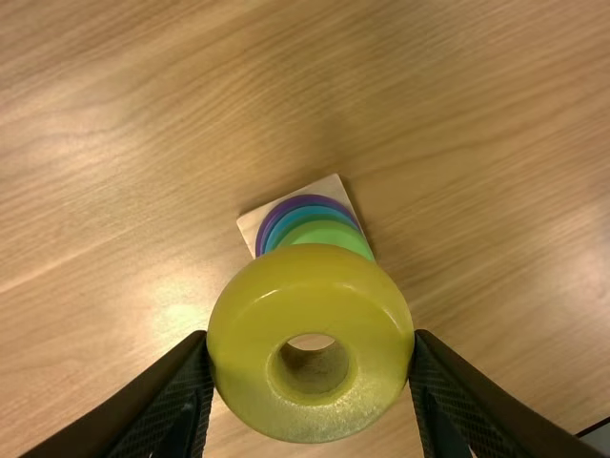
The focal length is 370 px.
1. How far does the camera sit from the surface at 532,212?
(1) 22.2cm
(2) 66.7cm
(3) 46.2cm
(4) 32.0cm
(4) 32.0cm
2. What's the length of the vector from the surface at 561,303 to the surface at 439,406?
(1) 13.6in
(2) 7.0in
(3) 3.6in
(1) 13.6in
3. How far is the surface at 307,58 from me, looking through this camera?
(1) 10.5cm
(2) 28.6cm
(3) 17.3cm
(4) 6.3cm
(2) 28.6cm
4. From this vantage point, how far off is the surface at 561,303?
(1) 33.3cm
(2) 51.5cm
(1) 33.3cm
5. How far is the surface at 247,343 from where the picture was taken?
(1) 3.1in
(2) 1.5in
(1) 3.1in
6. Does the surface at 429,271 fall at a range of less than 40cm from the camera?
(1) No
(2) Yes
(2) Yes
